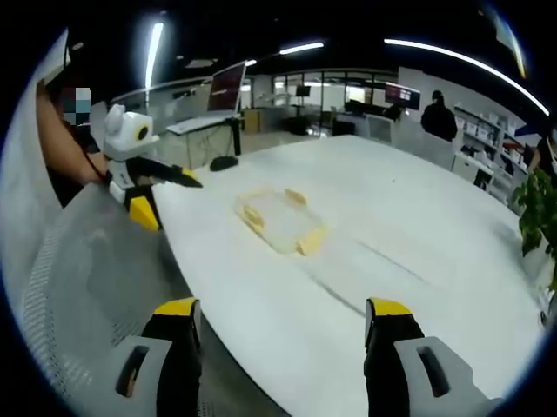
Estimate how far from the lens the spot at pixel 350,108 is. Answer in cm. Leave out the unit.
404.1

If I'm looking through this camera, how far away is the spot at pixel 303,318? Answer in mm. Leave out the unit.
183

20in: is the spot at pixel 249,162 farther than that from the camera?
yep

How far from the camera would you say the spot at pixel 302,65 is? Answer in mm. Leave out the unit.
4015

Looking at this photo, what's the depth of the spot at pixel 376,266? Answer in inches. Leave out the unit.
9.5

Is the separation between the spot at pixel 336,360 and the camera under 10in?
yep

